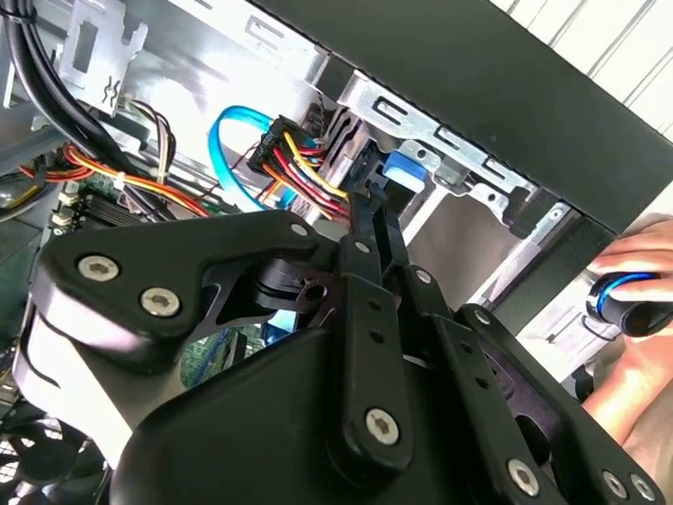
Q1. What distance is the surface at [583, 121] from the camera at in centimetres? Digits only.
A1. 13.9

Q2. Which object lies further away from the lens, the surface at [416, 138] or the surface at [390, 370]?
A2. surface at [416, 138]

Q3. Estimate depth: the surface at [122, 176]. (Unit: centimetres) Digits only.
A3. 21.9

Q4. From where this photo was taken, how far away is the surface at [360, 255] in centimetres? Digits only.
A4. 11.5

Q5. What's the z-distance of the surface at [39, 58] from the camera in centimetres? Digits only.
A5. 16.5

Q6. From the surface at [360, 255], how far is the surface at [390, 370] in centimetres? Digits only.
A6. 4.4

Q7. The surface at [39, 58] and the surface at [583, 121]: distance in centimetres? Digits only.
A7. 20.7

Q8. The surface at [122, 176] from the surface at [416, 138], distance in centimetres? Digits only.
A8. 15.9

